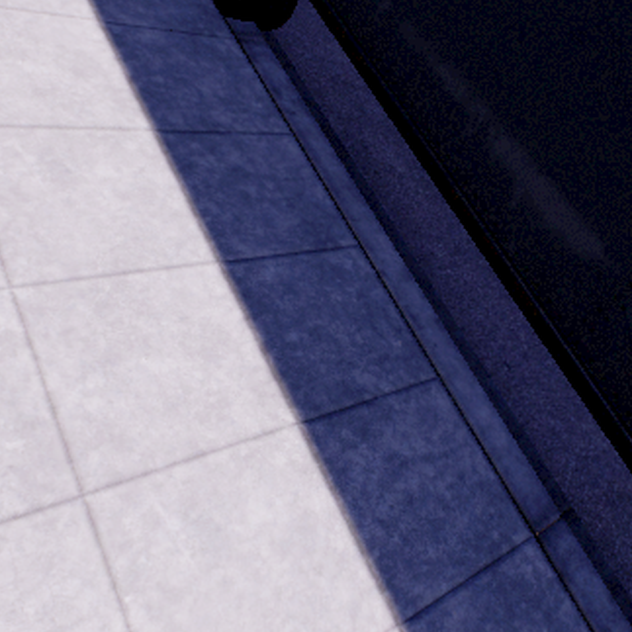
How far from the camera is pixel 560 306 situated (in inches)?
142

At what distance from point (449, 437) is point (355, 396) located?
74 centimetres

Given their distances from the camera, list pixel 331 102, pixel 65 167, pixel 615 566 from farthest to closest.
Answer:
pixel 331 102 > pixel 615 566 > pixel 65 167

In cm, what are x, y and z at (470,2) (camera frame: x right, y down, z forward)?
(97, -193, 378)

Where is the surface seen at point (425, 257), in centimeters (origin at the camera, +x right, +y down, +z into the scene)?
(104, -55, 573)

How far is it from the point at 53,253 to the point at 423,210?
3.54 metres

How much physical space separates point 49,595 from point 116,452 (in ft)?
2.33

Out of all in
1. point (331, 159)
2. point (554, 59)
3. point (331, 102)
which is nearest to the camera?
point (554, 59)

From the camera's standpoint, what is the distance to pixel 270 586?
3229 millimetres

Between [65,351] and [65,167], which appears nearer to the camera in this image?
[65,351]

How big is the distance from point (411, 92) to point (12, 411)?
3.14 metres

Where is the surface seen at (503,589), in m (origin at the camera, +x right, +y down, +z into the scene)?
(1.16, 1.68, 3.74)

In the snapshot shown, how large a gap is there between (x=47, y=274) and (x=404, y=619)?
2.78 metres

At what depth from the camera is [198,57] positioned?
556 centimetres

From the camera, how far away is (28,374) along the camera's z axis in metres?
3.38

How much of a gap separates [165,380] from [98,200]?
4.45 ft

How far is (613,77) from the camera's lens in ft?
10.3

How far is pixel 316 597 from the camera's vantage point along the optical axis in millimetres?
3281

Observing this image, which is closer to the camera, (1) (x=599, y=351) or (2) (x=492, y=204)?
(1) (x=599, y=351)

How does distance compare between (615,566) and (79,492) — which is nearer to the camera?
(79,492)

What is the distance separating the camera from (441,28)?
4.00m

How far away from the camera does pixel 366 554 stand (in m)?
3.53

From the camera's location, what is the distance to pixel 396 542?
3640mm
